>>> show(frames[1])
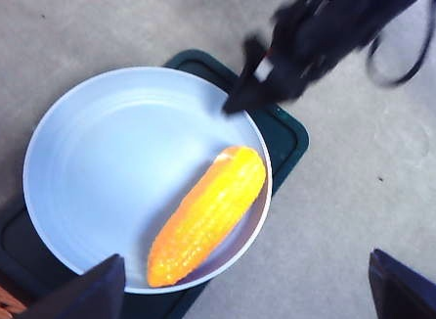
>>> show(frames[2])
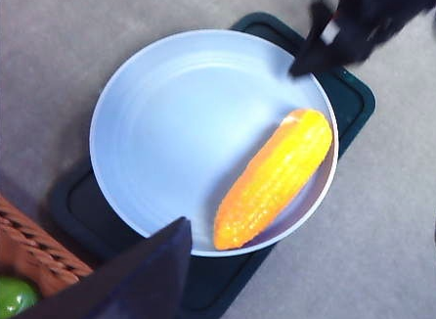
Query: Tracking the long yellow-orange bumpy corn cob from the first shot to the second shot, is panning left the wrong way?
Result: yes
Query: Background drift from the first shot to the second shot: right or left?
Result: right
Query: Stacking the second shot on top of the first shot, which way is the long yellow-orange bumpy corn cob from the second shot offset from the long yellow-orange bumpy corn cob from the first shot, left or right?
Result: right
